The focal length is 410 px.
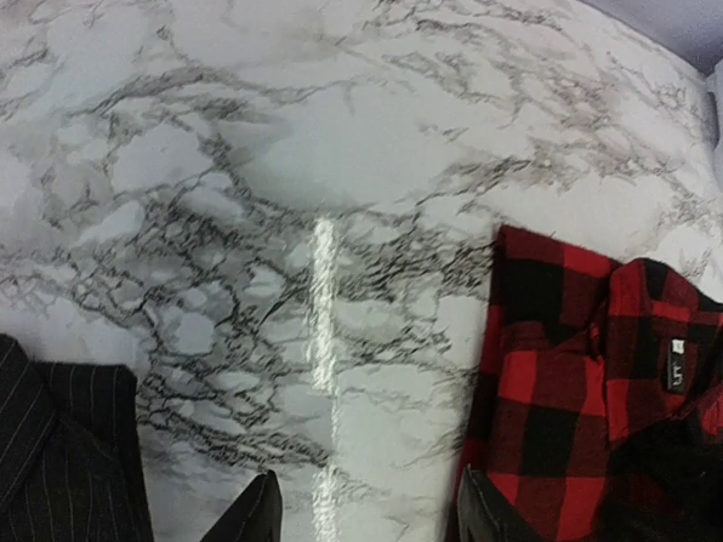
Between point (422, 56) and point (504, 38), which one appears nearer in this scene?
point (422, 56)

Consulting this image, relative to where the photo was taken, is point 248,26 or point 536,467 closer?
point 536,467

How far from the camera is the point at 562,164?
268mm

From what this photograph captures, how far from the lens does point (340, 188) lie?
0.222 metres

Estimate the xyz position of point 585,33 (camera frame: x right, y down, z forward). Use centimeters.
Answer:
(22.1, -23.8, 31.8)

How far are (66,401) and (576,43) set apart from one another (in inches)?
18.39

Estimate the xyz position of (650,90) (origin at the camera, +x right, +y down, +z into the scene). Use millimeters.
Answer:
(305, -194, 330)

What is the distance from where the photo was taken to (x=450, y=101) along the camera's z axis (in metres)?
0.253

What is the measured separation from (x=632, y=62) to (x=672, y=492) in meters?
0.404

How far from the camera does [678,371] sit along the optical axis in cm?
21.7

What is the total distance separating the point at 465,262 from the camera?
0.232 meters

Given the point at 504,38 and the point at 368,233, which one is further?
the point at 504,38

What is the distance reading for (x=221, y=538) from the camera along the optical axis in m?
0.061

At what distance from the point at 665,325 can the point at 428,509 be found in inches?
7.74

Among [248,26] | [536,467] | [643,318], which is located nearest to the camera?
[536,467]

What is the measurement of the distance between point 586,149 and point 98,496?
14.88 inches

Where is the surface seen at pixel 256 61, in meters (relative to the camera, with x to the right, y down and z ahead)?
(-0.065, -0.130, 0.226)

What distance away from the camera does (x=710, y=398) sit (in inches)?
8.17

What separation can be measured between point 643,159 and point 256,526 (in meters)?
0.389

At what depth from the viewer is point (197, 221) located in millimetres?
200

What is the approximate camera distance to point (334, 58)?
0.784 feet

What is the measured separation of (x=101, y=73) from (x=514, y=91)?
0.938ft

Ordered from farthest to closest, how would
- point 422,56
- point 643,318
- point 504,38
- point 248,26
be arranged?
point 504,38 → point 422,56 → point 248,26 → point 643,318
